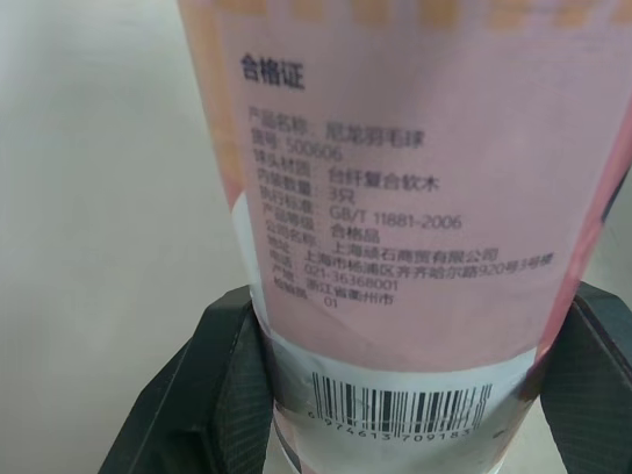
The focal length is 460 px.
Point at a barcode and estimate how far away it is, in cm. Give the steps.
Pixel: (396, 413)
Edges: (314, 401), (484, 412)
Size in pixels = √((484 - 314)² + (412 - 401)²) = 170 px
Actual size ≈ 2.5 cm
Distance from the camera = focal length · actual size / size in pixels = 460 · 2.5 / 170 = 6.8 cm
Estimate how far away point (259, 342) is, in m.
0.076
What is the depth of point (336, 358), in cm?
6.2
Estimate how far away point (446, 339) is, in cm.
5.8
